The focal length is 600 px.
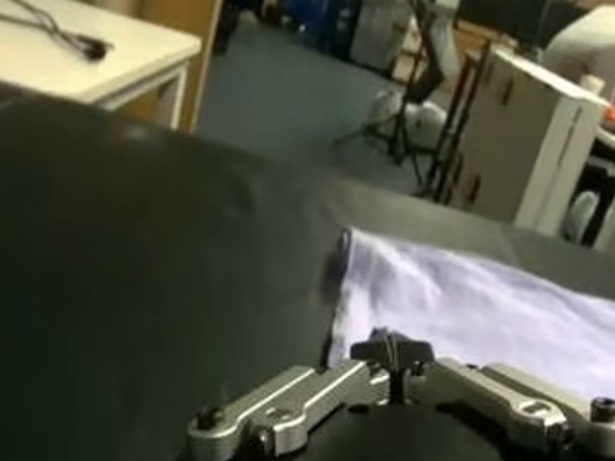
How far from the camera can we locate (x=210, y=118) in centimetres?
343.2

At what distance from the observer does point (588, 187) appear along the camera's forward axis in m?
3.200

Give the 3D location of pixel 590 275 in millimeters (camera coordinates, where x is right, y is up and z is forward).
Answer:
(286, -46, 575)

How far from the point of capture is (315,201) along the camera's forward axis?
0.572m

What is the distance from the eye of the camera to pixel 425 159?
12.378ft

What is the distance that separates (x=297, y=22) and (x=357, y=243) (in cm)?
717.4

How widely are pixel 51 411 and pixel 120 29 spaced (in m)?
0.918

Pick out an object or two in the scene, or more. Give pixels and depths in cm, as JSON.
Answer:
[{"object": "T-shirt", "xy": [601, 362], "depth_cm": 41.6}]

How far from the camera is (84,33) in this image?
0.970 m

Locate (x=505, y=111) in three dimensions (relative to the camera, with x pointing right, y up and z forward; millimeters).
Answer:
(546, 328, 1575)

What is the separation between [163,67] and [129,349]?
76.6cm

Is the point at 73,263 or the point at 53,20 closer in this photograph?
the point at 73,263

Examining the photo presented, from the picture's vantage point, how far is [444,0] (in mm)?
2922

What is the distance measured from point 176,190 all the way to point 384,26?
6124 mm

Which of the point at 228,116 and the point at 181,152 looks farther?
the point at 228,116

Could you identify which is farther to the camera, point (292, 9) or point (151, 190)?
point (292, 9)

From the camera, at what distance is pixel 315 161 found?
127.55 inches

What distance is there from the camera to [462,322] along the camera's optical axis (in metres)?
0.419
